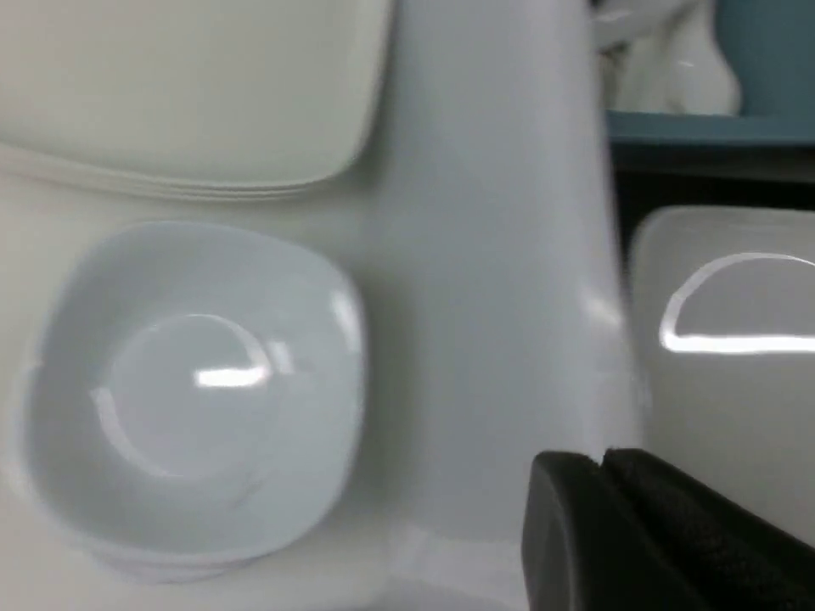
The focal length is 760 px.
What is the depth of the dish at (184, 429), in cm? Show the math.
Physical size ≈ 12.6 cm
Edges: (36, 366), (356, 445)
Size in the image = √((356 - 36)² + (445 - 366)²) = 330 px
Distance from the camera = focal length × physical size / size in the image = 760 × 12.6 / 330 = 29.0 cm
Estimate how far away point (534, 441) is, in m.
0.27
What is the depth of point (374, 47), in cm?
38.9
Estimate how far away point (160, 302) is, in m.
0.31
